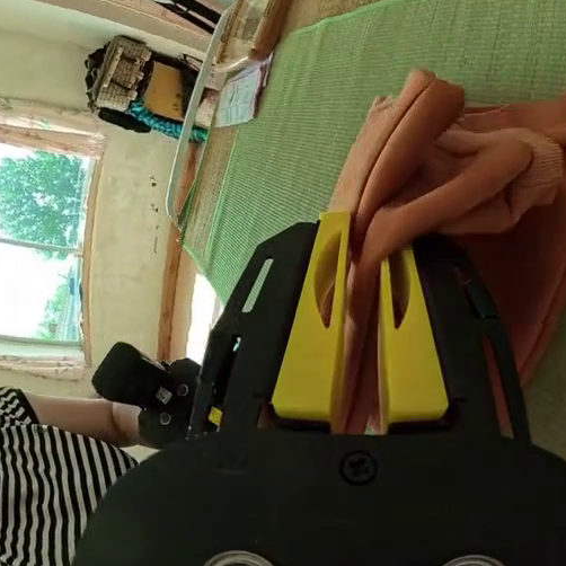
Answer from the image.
What's the depth of the spot at pixel <327, 143> in this frame? Measure in millimeters.
505 mm

The spot at pixel <232, 169> is how far from the camera? Measure in millimeters.
855 mm

Estimate how far from the lens the spot at pixel <174, 271> is. Measure in millimeters.
3499 mm

I need to know: is the spot at pixel <169, 250> over 8000 mm from the camera? Write 1 for yes and 0 for no.
0

